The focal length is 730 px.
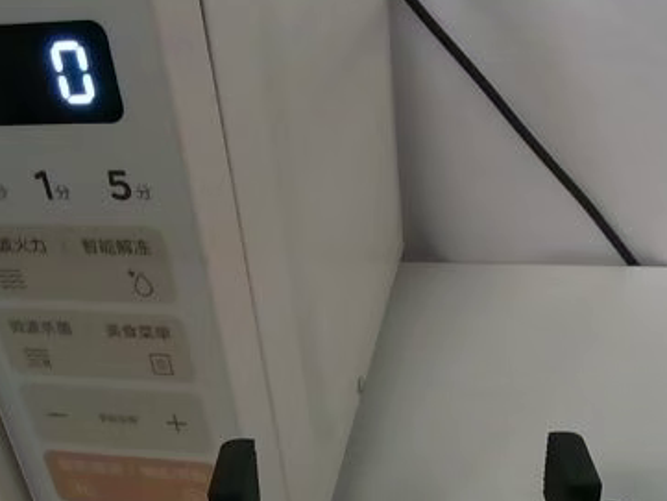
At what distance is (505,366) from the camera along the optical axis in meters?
0.41

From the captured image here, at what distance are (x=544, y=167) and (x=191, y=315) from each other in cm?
33.4

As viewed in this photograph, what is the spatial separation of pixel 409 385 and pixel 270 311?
0.637ft

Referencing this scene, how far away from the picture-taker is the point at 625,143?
448 millimetres

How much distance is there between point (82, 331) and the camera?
8.22 inches

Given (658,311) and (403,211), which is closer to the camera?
(658,311)

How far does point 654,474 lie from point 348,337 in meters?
0.15

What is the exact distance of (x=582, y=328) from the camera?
435mm

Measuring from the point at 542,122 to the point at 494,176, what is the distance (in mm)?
50

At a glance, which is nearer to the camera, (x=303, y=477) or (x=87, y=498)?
(x=87, y=498)

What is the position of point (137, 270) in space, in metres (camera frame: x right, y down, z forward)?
(-0.051, 0.005, 0.194)

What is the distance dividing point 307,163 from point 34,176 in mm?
106

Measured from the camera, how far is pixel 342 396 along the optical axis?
0.33 meters

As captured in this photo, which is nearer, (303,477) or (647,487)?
(303,477)

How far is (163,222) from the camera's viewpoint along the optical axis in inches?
7.29

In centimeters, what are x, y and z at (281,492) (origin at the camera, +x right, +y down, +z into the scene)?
(-1.7, 8.1, 24.7)

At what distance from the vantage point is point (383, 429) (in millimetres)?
378

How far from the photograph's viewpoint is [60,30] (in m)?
0.16

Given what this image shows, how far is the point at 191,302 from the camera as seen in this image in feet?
0.64

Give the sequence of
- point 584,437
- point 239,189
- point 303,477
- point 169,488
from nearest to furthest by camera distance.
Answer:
1. point 239,189
2. point 169,488
3. point 303,477
4. point 584,437

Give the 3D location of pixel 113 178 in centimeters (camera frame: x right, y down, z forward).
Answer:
(-5.4, -1.8, 18.2)

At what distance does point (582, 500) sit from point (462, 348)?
0.917 ft

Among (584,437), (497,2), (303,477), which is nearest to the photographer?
(303,477)
